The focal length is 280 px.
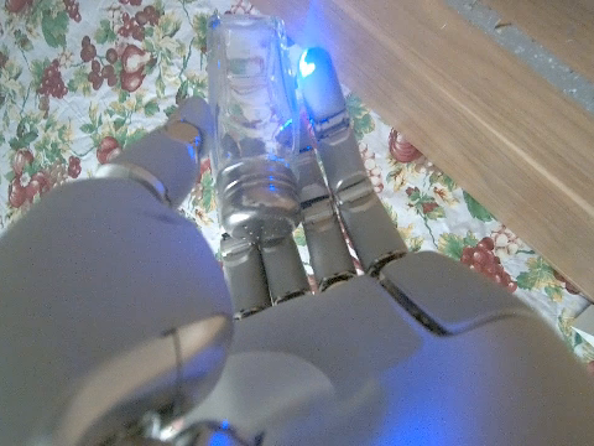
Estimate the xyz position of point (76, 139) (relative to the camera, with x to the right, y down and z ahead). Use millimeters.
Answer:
(-482, -167, 583)

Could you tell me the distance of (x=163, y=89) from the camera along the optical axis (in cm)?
54.8

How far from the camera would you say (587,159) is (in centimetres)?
24.4

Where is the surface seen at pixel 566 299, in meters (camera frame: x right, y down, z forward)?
(0.409, 0.107, 0.442)

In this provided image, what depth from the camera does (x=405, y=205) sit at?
47.2cm

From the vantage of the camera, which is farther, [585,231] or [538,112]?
[585,231]

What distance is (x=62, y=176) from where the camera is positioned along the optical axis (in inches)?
23.04

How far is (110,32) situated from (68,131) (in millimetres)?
215

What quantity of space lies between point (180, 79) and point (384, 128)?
0.400 meters

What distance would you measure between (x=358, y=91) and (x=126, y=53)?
483 millimetres

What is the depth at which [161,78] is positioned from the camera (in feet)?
1.806

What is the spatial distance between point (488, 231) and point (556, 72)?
29.7 centimetres

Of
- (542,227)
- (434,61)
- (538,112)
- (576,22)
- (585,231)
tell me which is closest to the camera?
(576,22)

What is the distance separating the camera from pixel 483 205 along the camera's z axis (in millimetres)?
450

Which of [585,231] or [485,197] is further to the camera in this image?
[485,197]

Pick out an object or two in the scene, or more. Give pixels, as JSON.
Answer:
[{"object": "salt shaker", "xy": [249, 136]}]

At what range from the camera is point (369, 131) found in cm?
48.6

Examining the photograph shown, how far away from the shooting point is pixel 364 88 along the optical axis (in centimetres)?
44.6
